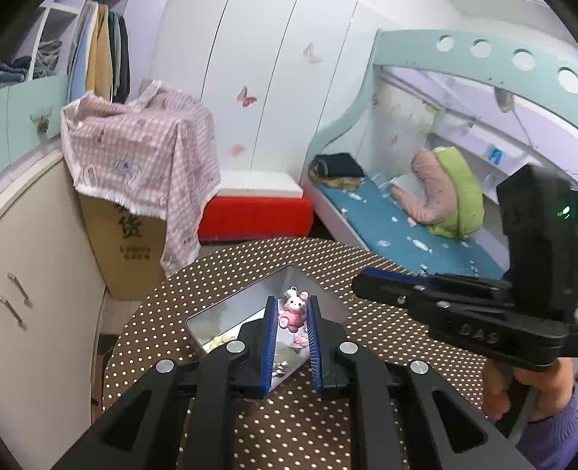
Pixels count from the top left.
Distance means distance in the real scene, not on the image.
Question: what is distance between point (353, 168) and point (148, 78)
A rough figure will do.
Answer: The distance is about 140 cm.

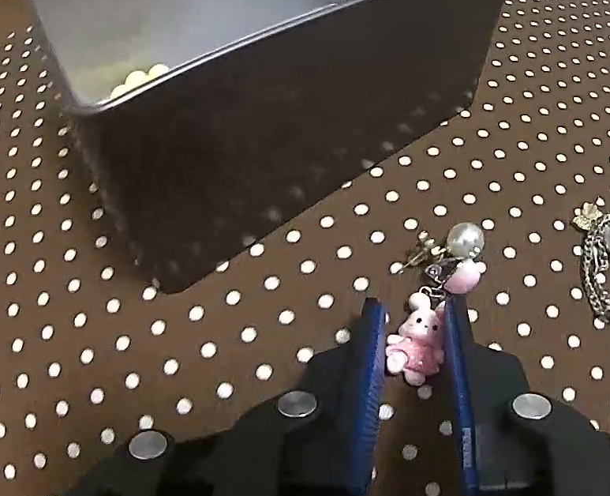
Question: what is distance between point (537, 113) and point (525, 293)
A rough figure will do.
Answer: The distance is about 9 cm.

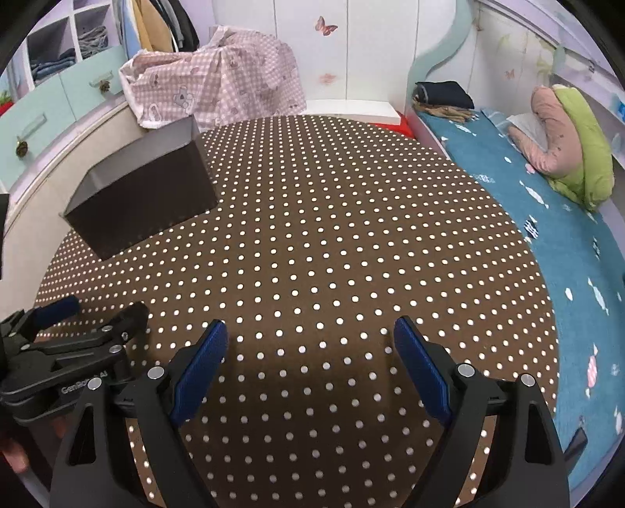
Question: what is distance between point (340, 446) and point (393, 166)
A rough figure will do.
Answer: The distance is about 24 cm.

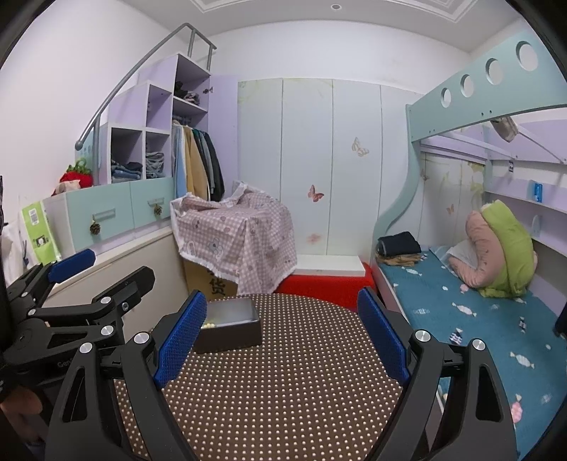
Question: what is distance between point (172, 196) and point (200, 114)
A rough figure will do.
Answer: The distance is about 84 cm.

